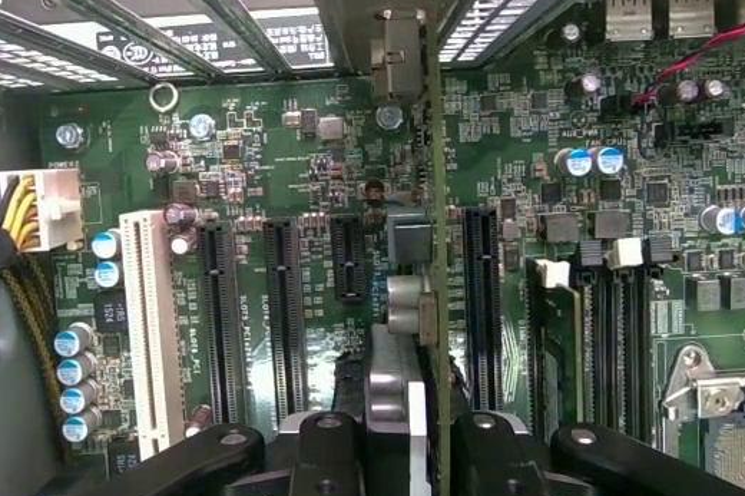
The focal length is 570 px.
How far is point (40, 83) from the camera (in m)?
0.158
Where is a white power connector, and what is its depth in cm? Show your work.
Location: (58, 198)
Edges: (38, 169), (44, 249)
Apparent size = sqrt((44 - 38)^2 + (249 - 169)^2) = 80 px
True size: about 2.2 cm
Distance = focal length * true size / apparent size = 570 * 2.2 / 80 = 15.7 cm
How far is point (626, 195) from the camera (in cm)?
17.7
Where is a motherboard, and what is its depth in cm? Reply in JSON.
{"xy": [638, 245], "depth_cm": 16.1}
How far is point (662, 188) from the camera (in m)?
0.177
